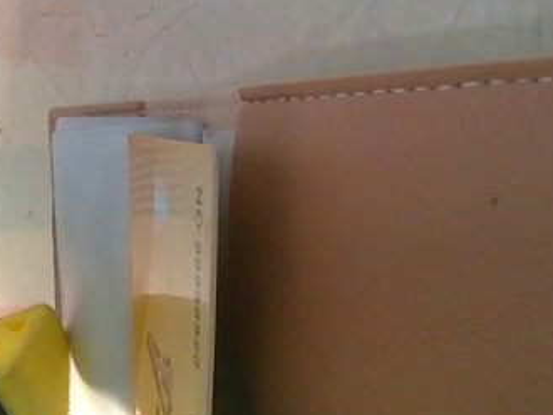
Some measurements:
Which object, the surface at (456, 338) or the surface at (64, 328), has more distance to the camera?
The surface at (64, 328)
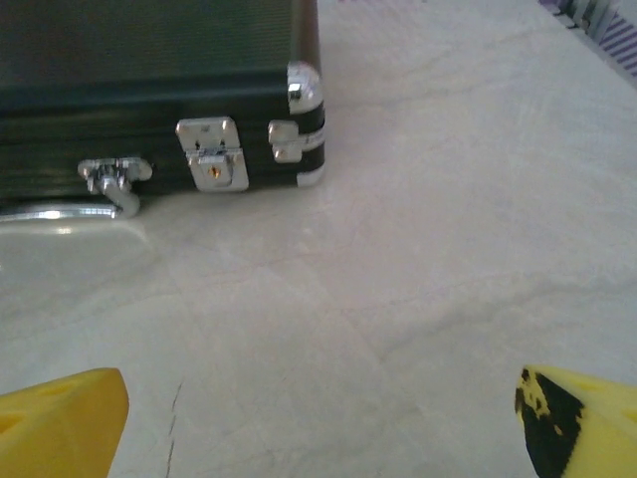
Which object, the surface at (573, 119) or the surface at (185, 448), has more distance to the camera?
The surface at (573, 119)
